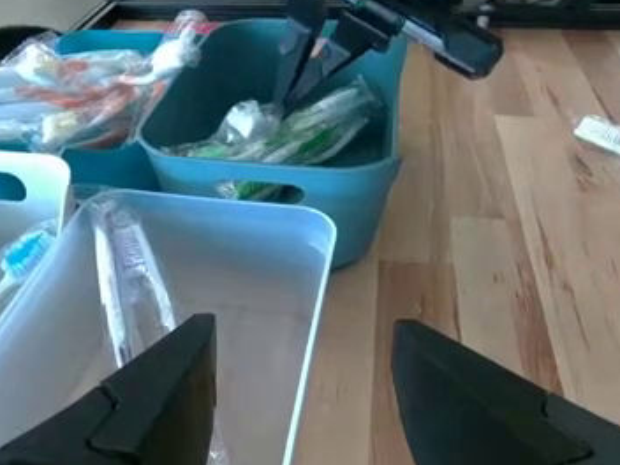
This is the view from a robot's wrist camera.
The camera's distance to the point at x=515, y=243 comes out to 14.0 in.
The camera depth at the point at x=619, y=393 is 10.7 in.
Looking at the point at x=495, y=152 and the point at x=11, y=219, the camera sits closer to the point at x=11, y=219.
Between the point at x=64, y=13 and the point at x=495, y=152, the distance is 133.7 in.
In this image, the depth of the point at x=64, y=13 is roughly 126.2 in.
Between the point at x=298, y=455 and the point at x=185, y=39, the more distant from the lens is the point at x=185, y=39.
